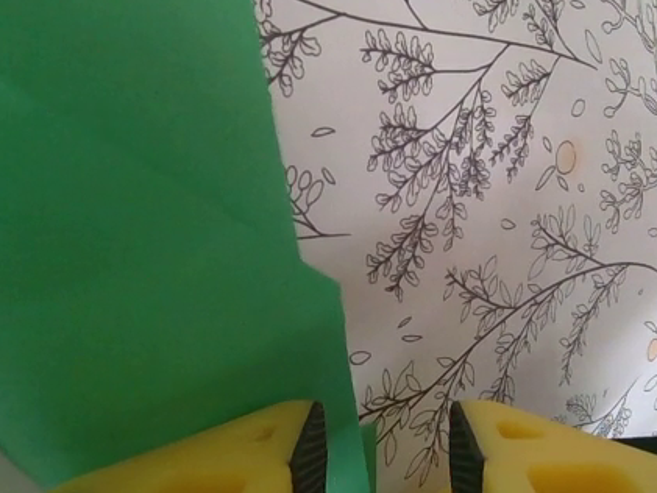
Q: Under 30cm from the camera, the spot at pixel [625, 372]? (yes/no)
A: yes
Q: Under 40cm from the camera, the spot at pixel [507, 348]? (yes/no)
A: yes
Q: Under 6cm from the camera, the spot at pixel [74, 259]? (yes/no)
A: no
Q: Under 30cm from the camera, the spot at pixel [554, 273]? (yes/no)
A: yes
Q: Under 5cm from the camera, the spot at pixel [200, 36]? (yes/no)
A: no
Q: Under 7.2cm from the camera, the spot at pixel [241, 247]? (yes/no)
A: no
